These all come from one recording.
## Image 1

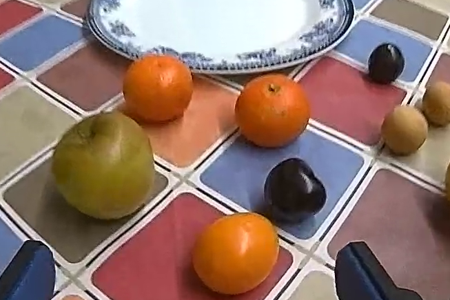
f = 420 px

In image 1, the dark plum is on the right.
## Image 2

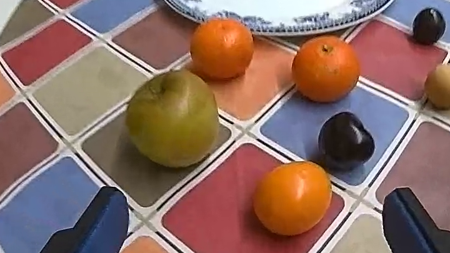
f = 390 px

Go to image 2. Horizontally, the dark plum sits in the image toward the right.
